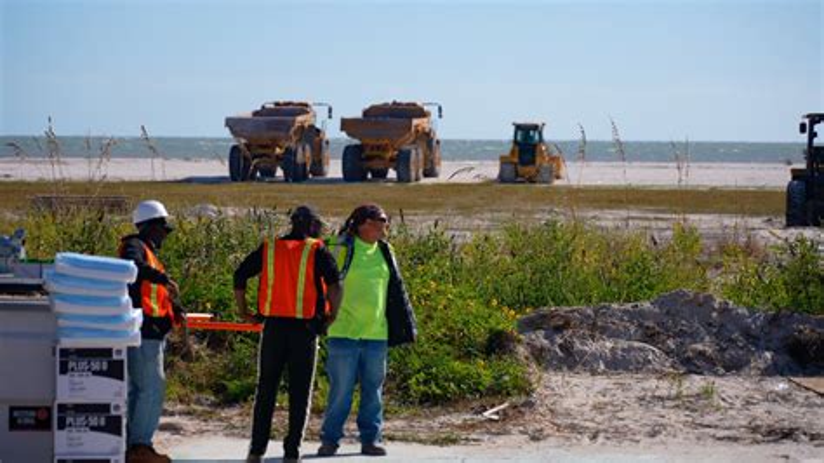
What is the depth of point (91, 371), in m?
16.500
